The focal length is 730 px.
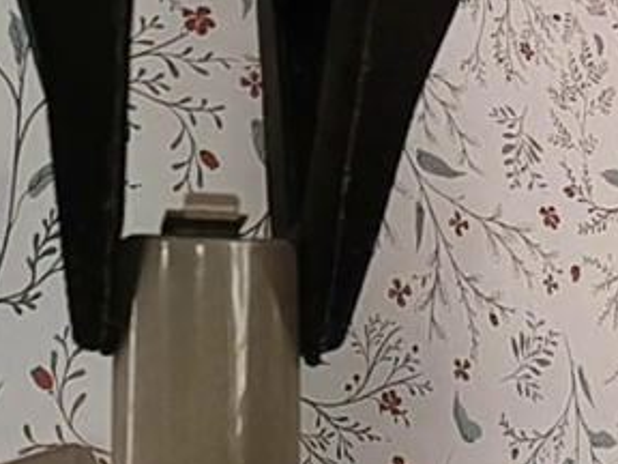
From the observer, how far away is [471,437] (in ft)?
1.219

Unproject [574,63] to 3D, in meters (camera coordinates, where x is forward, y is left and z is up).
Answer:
(0.526, -0.205, 0.122)

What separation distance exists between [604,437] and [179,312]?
40.3cm

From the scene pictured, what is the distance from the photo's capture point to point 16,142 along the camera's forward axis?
0.308 meters

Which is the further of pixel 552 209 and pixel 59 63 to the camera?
pixel 552 209

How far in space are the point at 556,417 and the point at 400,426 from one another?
0.111m

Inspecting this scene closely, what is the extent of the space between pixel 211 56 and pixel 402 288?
15.7cm

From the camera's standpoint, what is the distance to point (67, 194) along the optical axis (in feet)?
0.249

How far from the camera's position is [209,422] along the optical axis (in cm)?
8.5

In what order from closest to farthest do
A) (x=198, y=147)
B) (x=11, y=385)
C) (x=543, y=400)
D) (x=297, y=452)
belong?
(x=297, y=452)
(x=11, y=385)
(x=198, y=147)
(x=543, y=400)

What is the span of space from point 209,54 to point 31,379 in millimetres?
190

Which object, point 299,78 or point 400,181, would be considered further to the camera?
point 400,181

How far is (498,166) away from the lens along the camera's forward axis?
1.462 feet

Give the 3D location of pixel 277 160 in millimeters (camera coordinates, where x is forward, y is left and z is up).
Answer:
(110, 5, 11)

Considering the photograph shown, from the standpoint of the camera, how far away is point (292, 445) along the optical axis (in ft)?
0.296

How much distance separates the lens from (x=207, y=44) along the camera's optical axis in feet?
1.228

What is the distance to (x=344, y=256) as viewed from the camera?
9.0 cm

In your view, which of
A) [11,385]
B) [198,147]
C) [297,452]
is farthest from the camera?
[198,147]

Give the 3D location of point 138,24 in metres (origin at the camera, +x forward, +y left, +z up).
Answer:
(0.358, 0.087, 0.106)

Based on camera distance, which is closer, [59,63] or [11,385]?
[59,63]

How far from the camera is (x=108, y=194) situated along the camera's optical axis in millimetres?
77

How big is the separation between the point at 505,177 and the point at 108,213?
39.7 cm

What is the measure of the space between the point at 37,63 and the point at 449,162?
0.374 m
